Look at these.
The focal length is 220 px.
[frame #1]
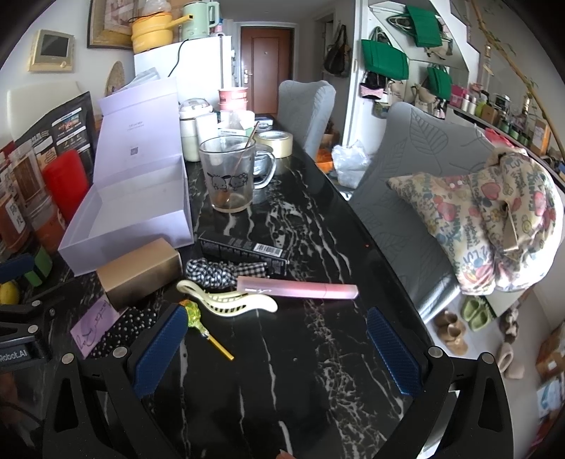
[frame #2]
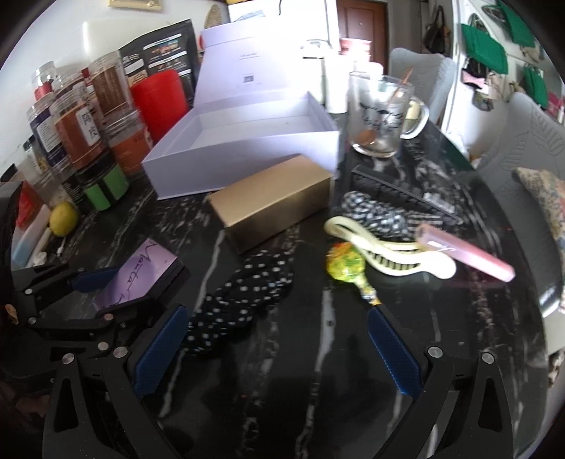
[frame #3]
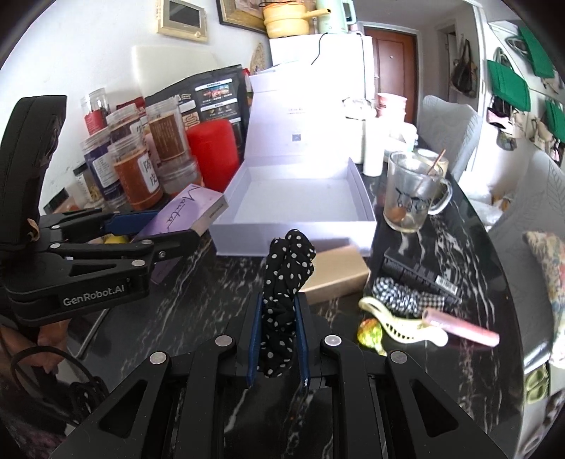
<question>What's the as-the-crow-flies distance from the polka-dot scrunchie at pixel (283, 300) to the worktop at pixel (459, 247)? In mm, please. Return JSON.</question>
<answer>{"value_mm": 332}</answer>
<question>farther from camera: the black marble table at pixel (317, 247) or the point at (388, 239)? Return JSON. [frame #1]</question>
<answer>{"value": "point at (388, 239)"}</answer>
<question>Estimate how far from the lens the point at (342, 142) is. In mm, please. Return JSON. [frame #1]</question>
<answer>{"value_mm": 1884}</answer>
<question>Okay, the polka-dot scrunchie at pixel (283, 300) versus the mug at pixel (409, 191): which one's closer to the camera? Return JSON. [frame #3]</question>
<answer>{"value": "polka-dot scrunchie"}</answer>
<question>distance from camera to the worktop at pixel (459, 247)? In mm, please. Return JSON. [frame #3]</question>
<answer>{"value_mm": 264}</answer>
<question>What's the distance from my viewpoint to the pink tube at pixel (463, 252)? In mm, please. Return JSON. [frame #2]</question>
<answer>{"value_mm": 125}</answer>
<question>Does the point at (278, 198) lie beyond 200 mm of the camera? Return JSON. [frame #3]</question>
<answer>{"value": true}</answer>
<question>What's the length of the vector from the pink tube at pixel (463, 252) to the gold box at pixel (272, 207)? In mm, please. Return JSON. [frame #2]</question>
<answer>{"value_mm": 159}</answer>
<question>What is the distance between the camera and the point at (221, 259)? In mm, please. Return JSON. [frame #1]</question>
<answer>{"value_mm": 273}</answer>
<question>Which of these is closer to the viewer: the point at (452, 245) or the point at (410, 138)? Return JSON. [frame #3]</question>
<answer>{"value": "point at (452, 245)"}</answer>
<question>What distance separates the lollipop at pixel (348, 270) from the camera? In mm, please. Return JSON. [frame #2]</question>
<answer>{"value_mm": 139}</answer>
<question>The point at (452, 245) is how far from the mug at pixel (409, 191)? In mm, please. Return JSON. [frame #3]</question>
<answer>{"value_mm": 132}</answer>
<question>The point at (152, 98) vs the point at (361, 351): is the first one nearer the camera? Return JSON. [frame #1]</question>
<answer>{"value": false}</answer>
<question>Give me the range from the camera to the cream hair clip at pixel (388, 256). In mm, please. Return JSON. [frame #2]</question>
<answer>{"value_mm": 140}</answer>
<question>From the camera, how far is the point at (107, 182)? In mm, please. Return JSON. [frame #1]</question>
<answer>{"value_mm": 354}</answer>
